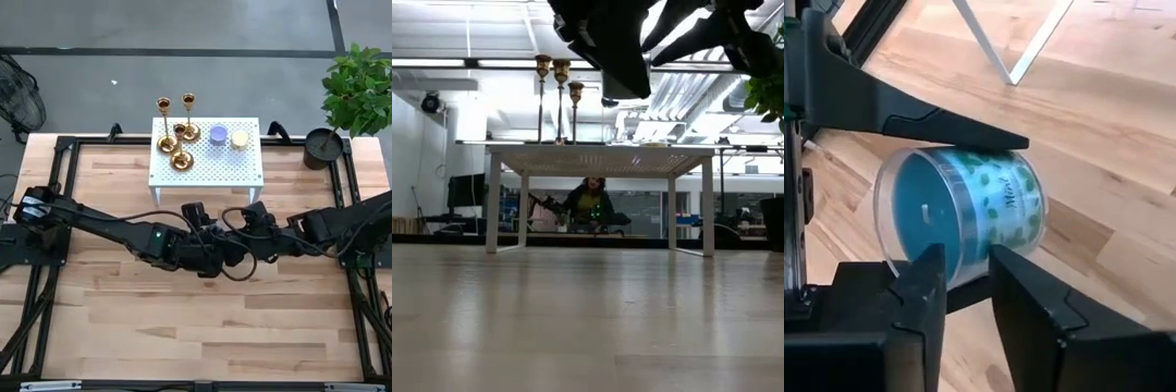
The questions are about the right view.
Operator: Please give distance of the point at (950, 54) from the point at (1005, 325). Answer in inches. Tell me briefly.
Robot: Straight-line distance, the point at (950, 54) to the point at (1005, 325): 17.2 in.
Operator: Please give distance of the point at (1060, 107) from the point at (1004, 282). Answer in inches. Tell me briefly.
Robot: Straight-line distance, the point at (1060, 107) to the point at (1004, 282): 11.9 in.
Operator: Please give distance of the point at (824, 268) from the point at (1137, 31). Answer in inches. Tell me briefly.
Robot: Straight-line distance, the point at (824, 268) to the point at (1137, 31): 16.9 in.
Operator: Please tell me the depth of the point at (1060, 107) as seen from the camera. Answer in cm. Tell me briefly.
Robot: The point at (1060, 107) appears at a camera distance of 36.3 cm.
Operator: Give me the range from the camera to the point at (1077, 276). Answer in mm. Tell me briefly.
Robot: The camera is separated from the point at (1077, 276) by 296 mm.
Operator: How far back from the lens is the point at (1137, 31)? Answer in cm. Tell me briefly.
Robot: In camera coordinates, the point at (1137, 31) has a depth of 35.9 cm.
